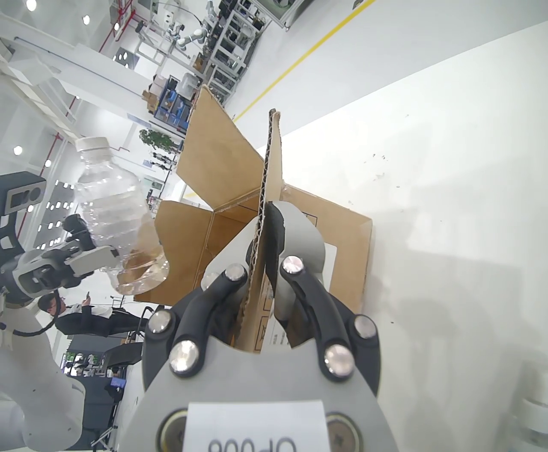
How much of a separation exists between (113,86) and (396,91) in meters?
7.236

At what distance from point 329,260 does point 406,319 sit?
0.134 meters

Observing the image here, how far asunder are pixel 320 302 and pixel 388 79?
4.984 ft

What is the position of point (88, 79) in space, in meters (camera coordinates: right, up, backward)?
(-4.524, 3.564, -4.941)

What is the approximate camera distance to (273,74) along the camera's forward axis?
2756 mm

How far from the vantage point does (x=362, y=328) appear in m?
0.068

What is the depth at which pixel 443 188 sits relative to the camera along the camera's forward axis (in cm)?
24.7

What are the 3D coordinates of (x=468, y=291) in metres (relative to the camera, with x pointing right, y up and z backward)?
(0.214, -0.077, -0.199)

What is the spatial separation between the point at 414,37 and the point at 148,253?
1658 millimetres

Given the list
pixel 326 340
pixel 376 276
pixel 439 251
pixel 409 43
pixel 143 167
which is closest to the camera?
pixel 326 340

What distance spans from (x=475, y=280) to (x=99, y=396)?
279.01 inches

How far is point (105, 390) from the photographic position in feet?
14.783

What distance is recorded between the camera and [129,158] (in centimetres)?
705.7

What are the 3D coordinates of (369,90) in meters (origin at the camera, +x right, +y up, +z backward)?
(0.648, 0.790, -1.223)

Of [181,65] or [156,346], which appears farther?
[181,65]

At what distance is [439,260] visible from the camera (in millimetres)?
230

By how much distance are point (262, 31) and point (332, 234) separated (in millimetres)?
5553

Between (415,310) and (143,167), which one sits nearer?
(415,310)

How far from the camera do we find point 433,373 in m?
0.200

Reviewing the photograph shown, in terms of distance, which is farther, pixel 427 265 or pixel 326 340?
pixel 427 265

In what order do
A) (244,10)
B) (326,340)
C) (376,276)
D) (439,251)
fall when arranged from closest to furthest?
(326,340)
(439,251)
(376,276)
(244,10)

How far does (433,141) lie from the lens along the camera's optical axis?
273mm

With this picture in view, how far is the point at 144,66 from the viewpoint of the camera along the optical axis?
5.578 metres
